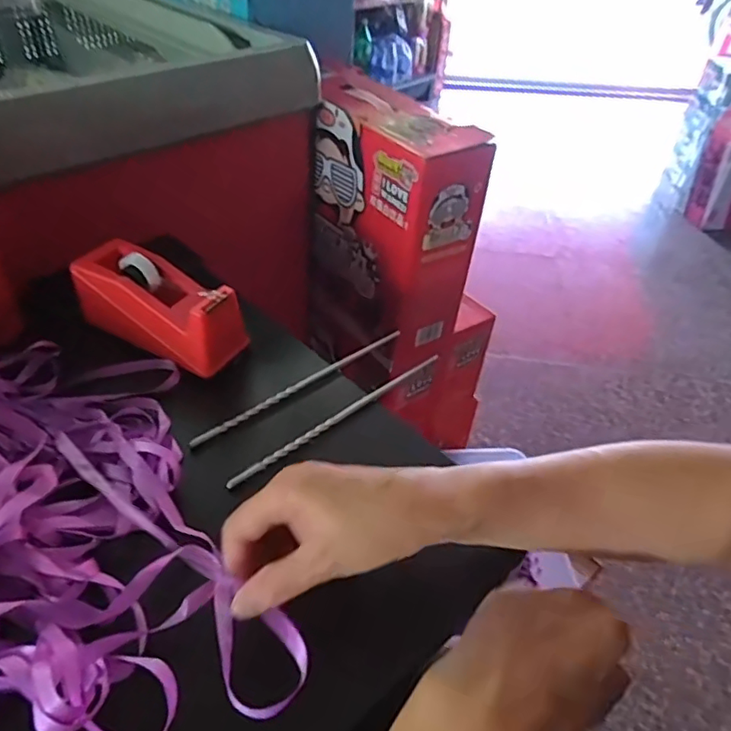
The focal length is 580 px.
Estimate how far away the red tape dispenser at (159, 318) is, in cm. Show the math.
Opposite edges: (71, 263), (247, 348)
True size ≈ 16.8 cm
Size in pixels = sqrt((247 - 71)^2 + (348 - 263)^2) = 195 px
Distance from the camera = focal length * true size / size in pixels = 580 * 16.8 / 195 = 50.0 cm
